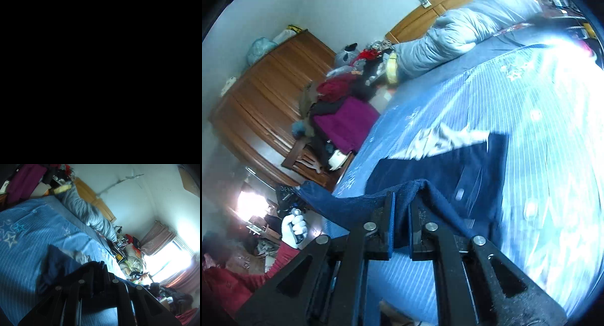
How far away from the viewer does the surface at 397,89 sit? Answer in cm. A rough figure will do.
=> Looks like 140 cm.
Can you see whether the surface at 478,105 or the surface at 304,82 is farther from the camera?
=> It's the surface at 304,82.
Please report the distance between the lens and the surface at 421,63. Answer in cm. A rough figure will do.
=> Maybe 105 cm.
What's nearer the camera in this picture, the surface at 530,130 or the surface at 317,153?
=> The nearer one is the surface at 530,130.
Find the depth of the surface at 275,142. Answer in cm. A rough figure will do.
=> The surface at 275,142 sits about 127 cm away.
What's the as-the-crow-flies distance from the surface at 317,153 to the surface at 304,82? Answer in cm. A rough figure will do.
=> I'd say 109 cm.
